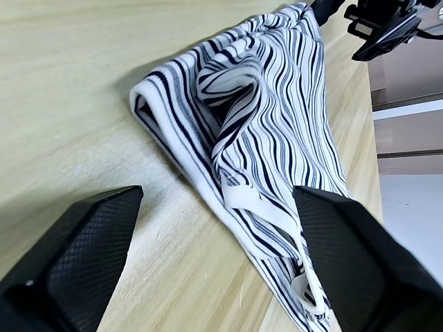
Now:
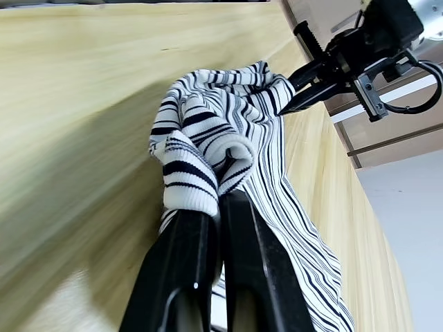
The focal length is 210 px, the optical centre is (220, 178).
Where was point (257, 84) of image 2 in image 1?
moved
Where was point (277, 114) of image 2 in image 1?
moved
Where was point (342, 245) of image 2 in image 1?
hidden
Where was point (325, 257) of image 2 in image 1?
hidden
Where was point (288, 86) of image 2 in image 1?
moved
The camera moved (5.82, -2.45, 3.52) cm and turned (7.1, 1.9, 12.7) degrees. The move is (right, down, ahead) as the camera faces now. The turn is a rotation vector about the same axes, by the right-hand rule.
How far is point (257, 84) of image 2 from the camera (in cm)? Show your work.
Match in image 1: it moved, so can't triangulate
Depth by eye ≈ 19.3 cm
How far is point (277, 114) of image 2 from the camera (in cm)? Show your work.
Match in image 1: it moved, so can't triangulate
Depth by eye ≈ 19.1 cm
